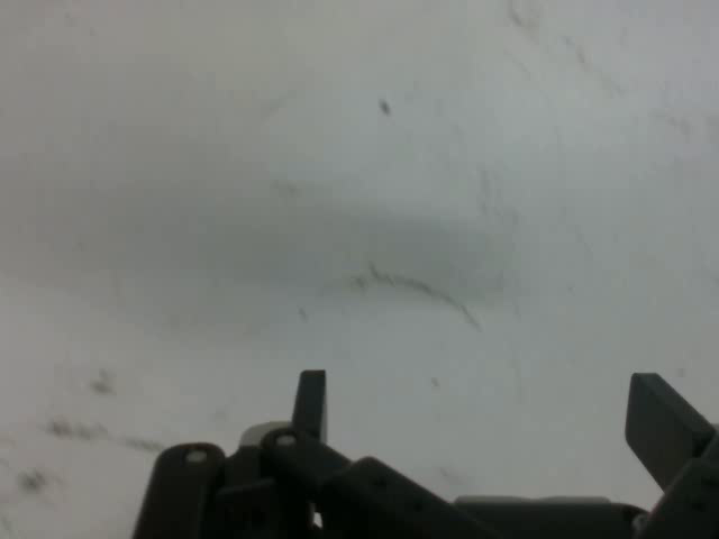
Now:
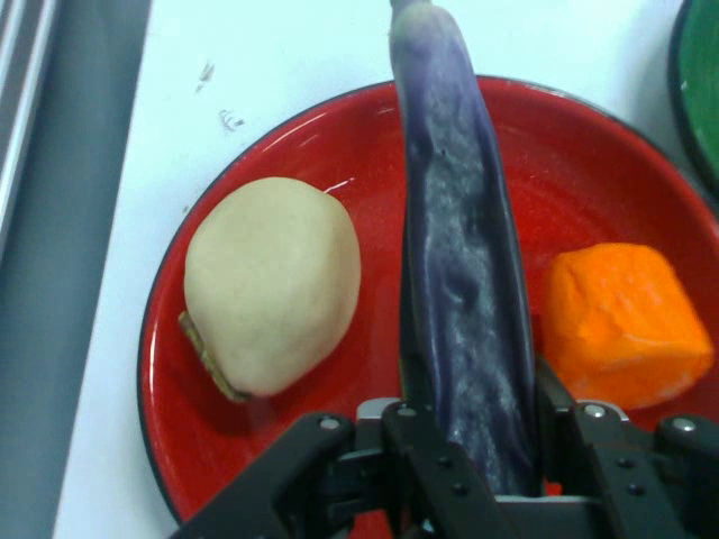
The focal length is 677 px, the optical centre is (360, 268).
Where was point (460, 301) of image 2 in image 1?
out of view
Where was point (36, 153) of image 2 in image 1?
out of view
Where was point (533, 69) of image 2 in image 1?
out of view
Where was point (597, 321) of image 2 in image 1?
out of view
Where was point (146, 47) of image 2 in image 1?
out of view
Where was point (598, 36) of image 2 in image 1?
out of view
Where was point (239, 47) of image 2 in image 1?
out of view
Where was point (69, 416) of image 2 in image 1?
out of view
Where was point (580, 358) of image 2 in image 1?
out of view
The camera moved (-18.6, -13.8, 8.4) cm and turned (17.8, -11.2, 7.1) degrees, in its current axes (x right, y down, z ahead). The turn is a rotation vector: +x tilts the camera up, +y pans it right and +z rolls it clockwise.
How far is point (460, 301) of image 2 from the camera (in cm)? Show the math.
In image 1: out of view, so can't triangulate
Depth: about 17.1 cm
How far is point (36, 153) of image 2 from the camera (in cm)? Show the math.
In image 1: out of view, so can't triangulate
Depth: about 41.3 cm
